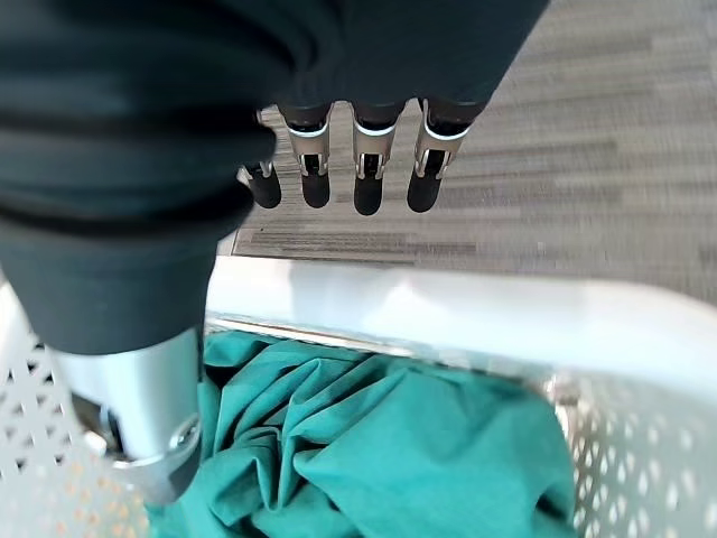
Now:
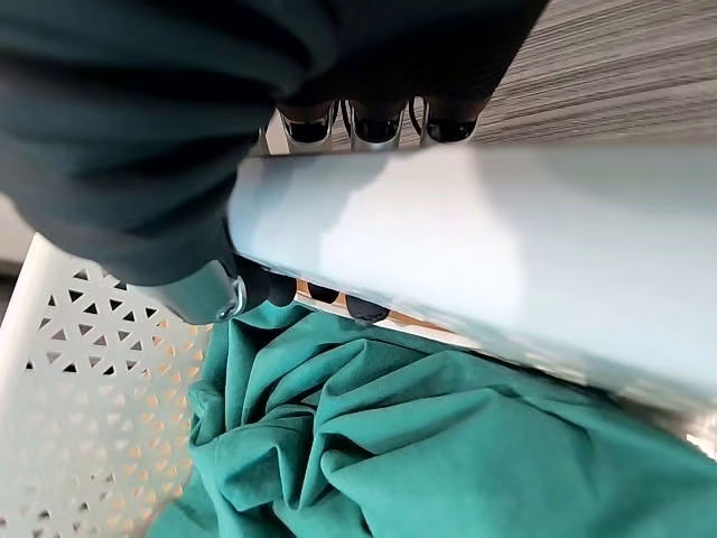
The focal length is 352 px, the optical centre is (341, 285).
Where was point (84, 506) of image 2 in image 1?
out of view
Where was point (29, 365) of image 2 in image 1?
out of view
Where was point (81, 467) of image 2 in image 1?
out of view
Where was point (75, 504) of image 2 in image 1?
out of view
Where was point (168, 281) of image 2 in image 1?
on the gripper
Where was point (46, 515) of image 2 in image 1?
out of view
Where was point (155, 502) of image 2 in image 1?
out of view
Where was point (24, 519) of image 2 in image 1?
out of view
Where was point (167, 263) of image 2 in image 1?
on the gripper
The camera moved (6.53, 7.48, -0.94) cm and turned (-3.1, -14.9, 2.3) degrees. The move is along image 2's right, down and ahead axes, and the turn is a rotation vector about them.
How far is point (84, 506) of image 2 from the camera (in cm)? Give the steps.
Same point in image 1: out of view, so can't triangulate
Depth by eye ≈ 17.6 cm
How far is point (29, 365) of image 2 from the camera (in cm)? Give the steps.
Same point in image 1: out of view, so can't triangulate
Depth by eye ≈ 14.5 cm
